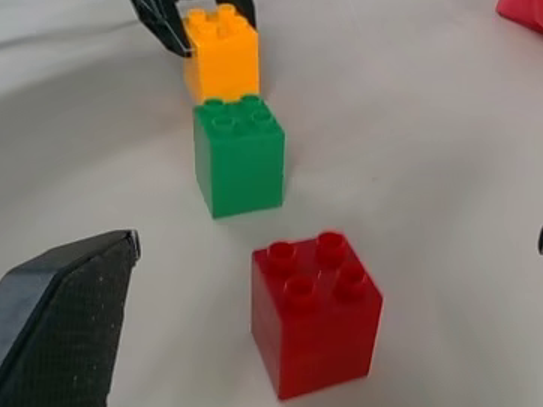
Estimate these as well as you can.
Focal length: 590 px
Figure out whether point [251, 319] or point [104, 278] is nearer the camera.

point [104, 278]

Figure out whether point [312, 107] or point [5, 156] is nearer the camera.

point [5, 156]

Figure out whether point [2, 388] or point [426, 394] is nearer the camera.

point [2, 388]

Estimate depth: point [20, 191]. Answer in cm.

27 centimeters

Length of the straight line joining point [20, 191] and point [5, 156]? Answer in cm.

3 centimeters

